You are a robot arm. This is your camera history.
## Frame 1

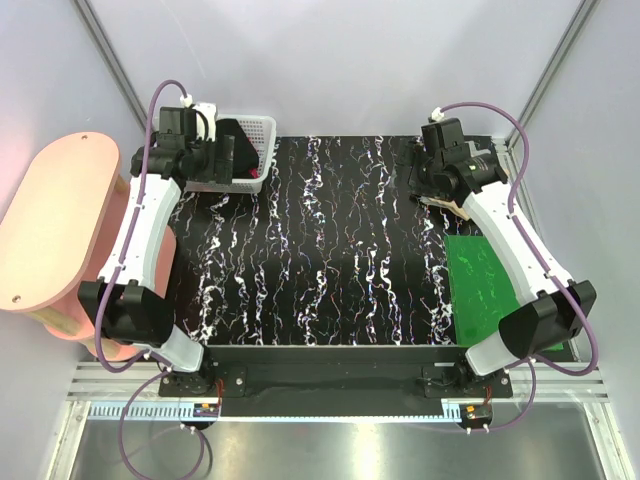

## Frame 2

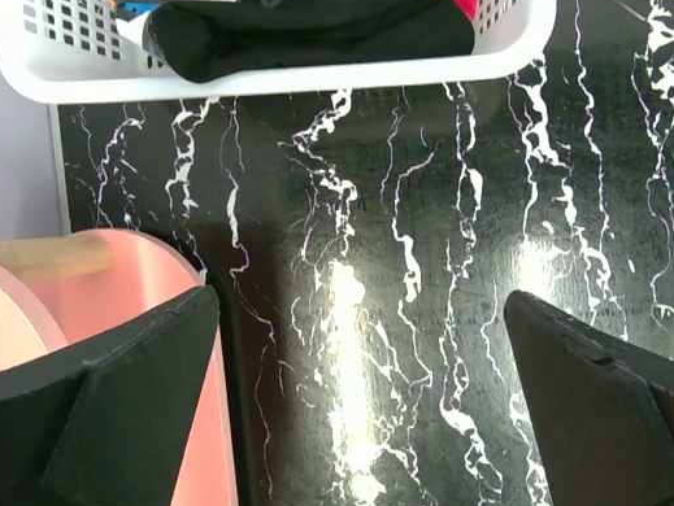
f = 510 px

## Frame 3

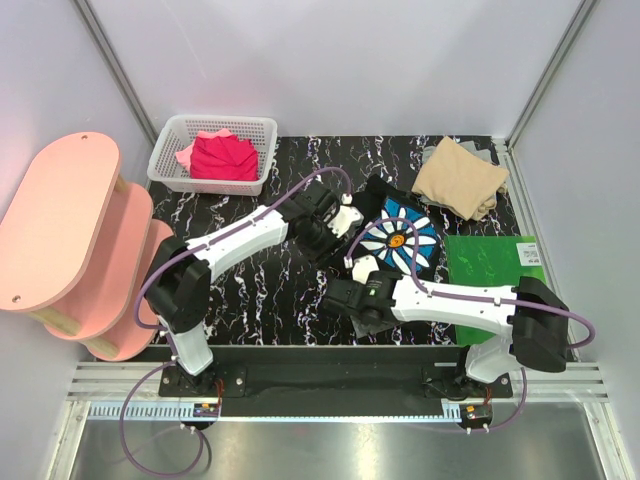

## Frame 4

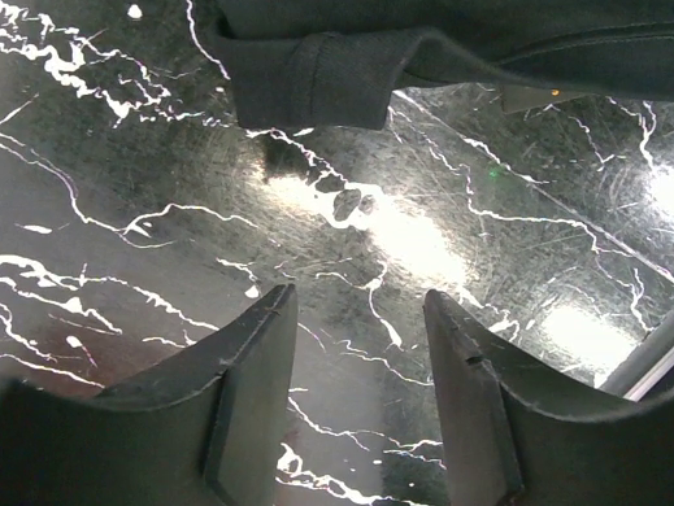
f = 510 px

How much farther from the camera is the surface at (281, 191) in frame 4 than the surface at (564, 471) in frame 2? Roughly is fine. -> 11 cm
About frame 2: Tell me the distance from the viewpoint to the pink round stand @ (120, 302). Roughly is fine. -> 41 cm
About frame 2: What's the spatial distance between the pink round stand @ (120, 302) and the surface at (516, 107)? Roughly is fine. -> 35 cm
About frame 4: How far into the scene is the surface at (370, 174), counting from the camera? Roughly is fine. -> 22 cm
